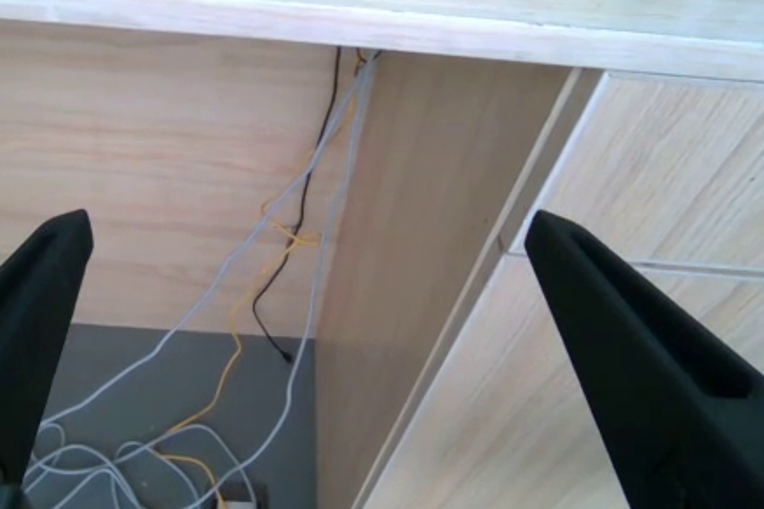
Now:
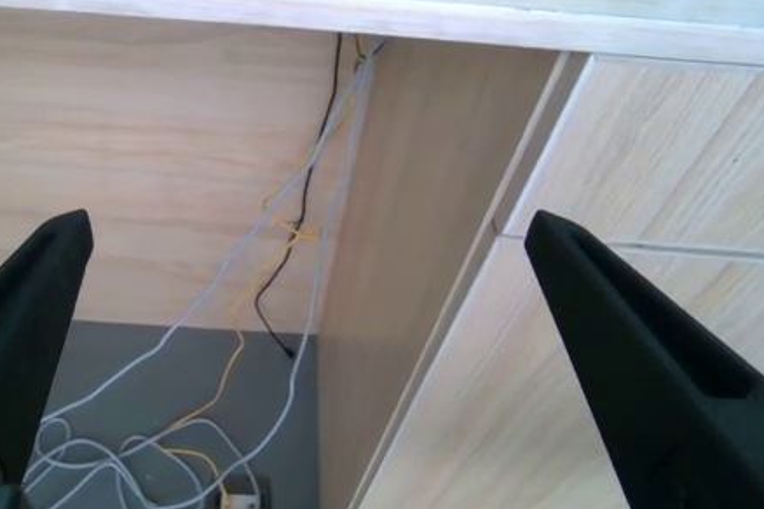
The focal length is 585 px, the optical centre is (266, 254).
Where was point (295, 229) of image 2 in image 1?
[293, 234]
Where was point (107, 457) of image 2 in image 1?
[102, 463]
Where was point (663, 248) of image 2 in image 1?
[675, 267]
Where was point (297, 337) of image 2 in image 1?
[295, 341]
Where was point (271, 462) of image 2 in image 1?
[268, 469]
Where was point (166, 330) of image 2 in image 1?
[163, 334]
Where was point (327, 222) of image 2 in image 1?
[326, 226]
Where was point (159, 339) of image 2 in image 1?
[156, 342]
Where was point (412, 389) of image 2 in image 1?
[413, 404]
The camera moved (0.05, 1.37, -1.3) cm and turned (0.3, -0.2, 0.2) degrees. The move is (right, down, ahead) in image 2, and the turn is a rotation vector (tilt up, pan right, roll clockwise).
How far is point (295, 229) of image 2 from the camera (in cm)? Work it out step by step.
Match in image 1: (293, 234)
Lens distortion: small
Corrected for the turn = (293, 234) rotated by (-0.3, 0.2, -0.2) degrees = (295, 237)
Disparity in y = 237 − 229 = 8 px, too small to triangulate
Estimated depth ≈ 102.0 cm
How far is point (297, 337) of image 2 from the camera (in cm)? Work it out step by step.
Match in image 1: (295, 341)
Lens distortion: small
Corrected for the turn = (295, 341) rotated by (-0.3, 0.2, -0.2) degrees = (297, 344)
Disparity in y = 344 − 337 = 7 px, too small to triangulate
Estimated depth ≈ 121.9 cm
